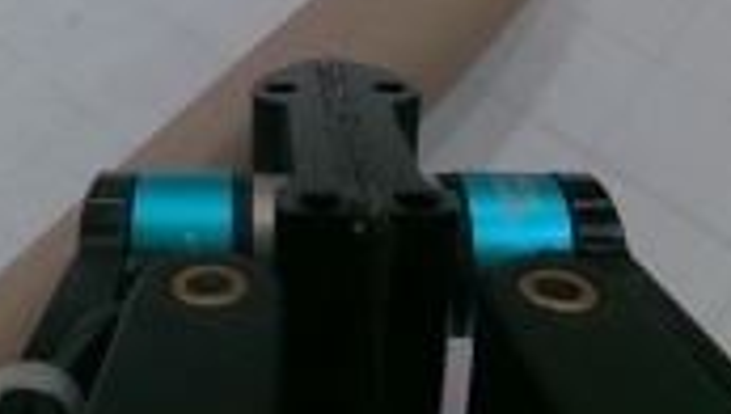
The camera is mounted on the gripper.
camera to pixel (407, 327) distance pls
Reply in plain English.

About 7.6 centimetres from the camera.

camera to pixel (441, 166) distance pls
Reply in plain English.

About 11.9 centimetres from the camera.

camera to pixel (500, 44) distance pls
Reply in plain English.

About 13.5 centimetres from the camera.

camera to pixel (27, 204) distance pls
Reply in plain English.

About 12.0 centimetres from the camera.

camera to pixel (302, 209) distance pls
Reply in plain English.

About 7.3 centimetres from the camera.

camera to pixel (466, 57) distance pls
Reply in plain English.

About 12.2 centimetres from the camera.

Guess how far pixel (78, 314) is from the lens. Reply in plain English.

Roughly 7.1 centimetres from the viewpoint.

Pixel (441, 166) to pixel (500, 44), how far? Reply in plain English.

It's about 2.7 centimetres.

